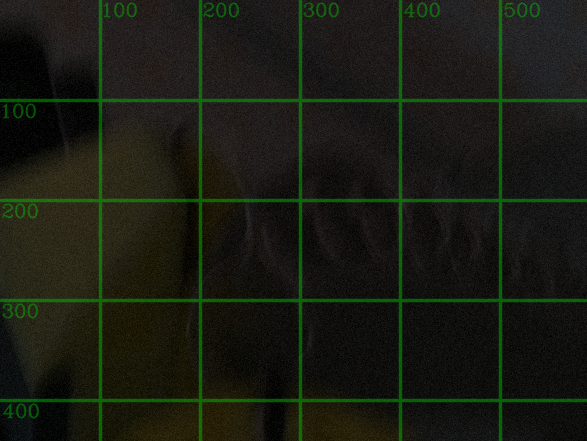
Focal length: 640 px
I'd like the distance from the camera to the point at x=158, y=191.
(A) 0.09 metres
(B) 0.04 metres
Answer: A
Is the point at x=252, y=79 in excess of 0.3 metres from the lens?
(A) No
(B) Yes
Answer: B
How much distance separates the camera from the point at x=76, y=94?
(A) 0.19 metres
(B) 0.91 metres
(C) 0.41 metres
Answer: A
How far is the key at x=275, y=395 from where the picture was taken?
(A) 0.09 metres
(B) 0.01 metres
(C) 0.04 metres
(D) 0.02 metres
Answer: A
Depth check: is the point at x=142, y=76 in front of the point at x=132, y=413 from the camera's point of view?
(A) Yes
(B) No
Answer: B
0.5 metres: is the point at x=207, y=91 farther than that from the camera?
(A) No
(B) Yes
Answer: B
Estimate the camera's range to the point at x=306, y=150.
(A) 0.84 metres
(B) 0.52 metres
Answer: A
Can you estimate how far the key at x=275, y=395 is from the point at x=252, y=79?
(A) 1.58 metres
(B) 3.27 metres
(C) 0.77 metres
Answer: C
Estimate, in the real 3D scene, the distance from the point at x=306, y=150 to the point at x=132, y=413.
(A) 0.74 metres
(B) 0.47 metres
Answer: A
